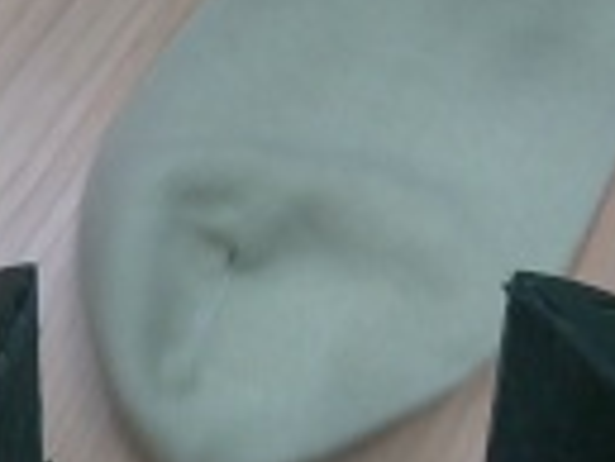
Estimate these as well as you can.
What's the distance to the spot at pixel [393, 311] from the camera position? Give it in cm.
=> Roughly 15.4 cm from the viewpoint.
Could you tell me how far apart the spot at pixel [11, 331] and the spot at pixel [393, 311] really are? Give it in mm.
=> The distance is about 76 mm.
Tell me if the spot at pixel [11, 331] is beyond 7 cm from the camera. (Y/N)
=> Y
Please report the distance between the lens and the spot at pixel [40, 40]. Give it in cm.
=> Its depth is about 18.4 cm.
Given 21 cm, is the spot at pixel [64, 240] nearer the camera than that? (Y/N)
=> Y
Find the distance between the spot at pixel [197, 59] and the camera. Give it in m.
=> The spot at pixel [197, 59] sits about 0.184 m away.
